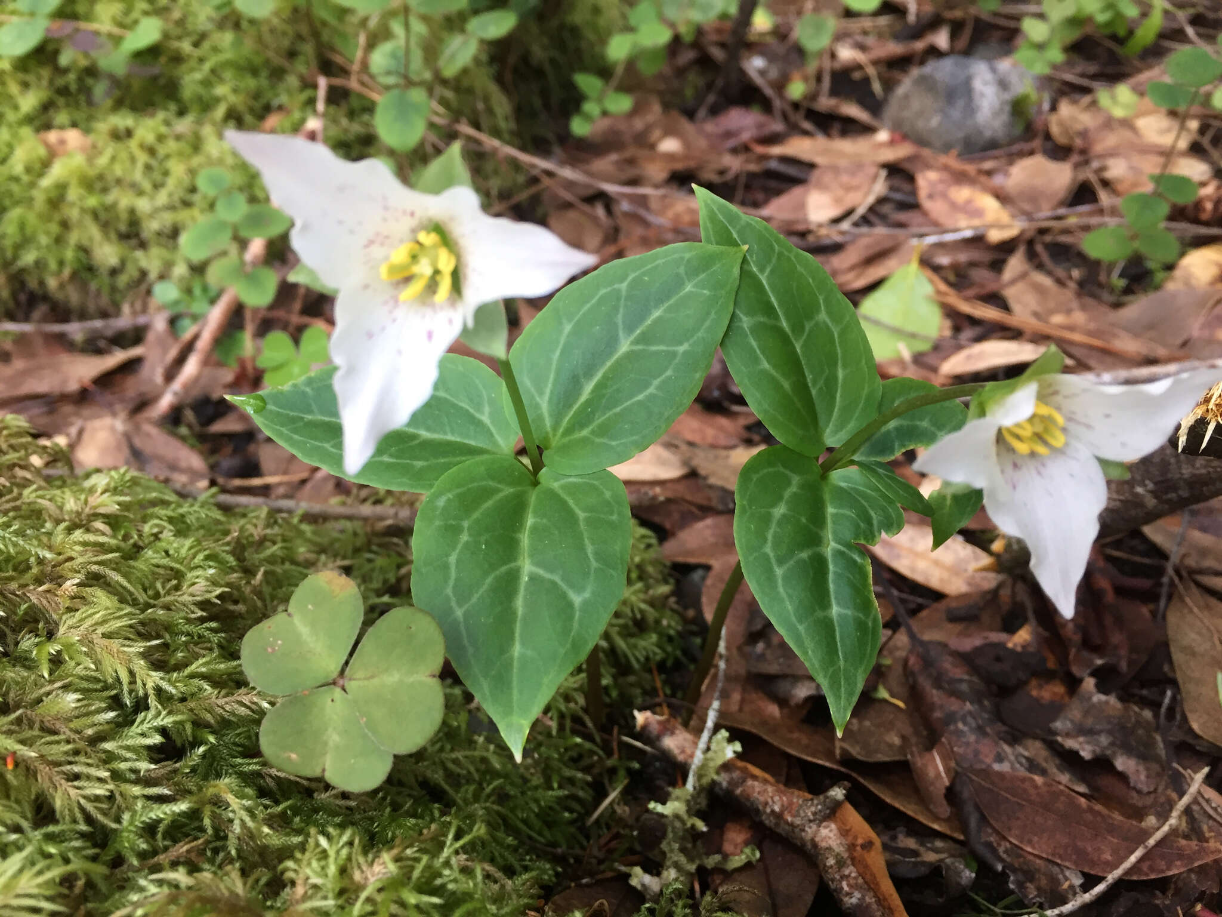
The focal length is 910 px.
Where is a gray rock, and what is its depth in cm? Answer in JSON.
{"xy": [960, 104], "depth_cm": 44.5}
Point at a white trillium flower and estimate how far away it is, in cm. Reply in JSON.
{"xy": [397, 274], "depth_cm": 17.0}
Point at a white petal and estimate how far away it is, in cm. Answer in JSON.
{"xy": [330, 199], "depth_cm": 16.3}
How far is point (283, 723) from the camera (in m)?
0.170
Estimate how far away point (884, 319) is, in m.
0.358
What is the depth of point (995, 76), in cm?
44.8
